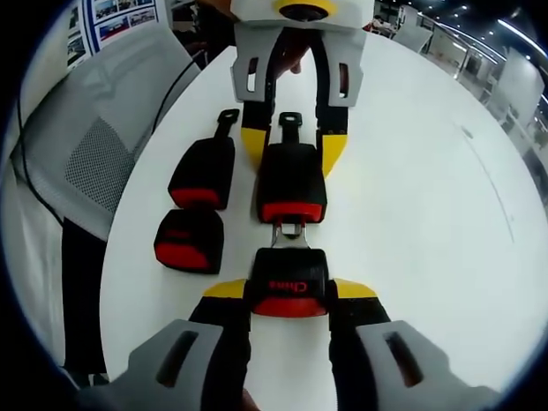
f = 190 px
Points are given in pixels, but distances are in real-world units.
**So how far is the point at (294,328) from the point at (305,288)?**
About 0.038m apart.

**Please tell me whether the point at (304,137) or the point at (305,288) is farther from the camera.**
The point at (304,137) is more distant.

**please estimate depth for the point at (166,131)**
That's 0.232m.

